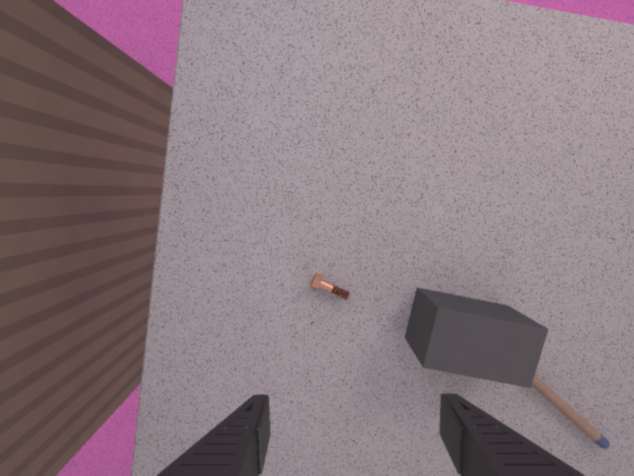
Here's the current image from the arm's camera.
Q: For the log: distance between the spot at pixel <53, 403> and the bolt at <328, 287>?
A: ~57 centimetres
Q: From where the camera is, is the bolt at <328, 287> the more distant one compared to the block at <475, 338>? Answer yes or no.
A: yes
Q: The spot at pixel <473, 48> closer than 20 centimetres to the lens? Answer yes or no.
A: no
Q: How far away does the spot at pixel <330, 342> sit from the point where this was shot?
A: ~31 centimetres
Q: Is the camera closer to the spot at pixel <466, 221> than to the spot at pixel <23, 59>? Answer yes or no.
A: yes
Q: Estimate the true distance between the pen at <570, 413> and the spot at pixel <3, 189>.
A: ~65 centimetres
Q: Could you work out the distance between the block at <475, 338> and the spot at pixel <23, 59>?
A: ~57 centimetres
